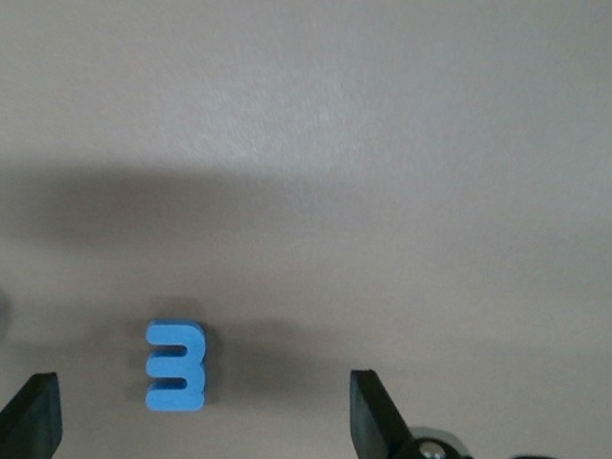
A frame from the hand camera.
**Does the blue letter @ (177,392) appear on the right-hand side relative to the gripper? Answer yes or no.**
No

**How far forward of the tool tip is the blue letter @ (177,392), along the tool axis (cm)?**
3.2

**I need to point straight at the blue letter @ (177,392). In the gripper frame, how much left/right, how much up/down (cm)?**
left: 1.3 / down: 2.2

